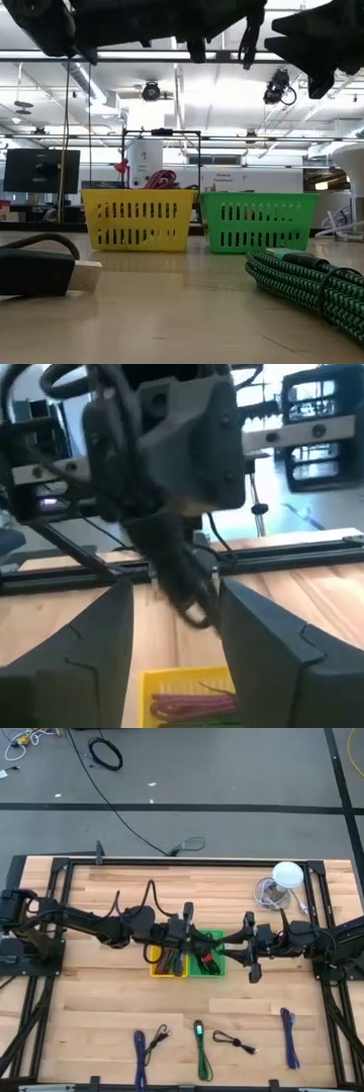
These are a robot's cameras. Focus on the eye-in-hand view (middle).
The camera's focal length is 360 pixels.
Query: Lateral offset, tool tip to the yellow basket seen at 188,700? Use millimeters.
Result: Roughly 26 millimeters to the right.
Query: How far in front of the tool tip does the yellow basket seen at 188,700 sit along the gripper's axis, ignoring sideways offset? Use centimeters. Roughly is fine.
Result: 14 centimeters.
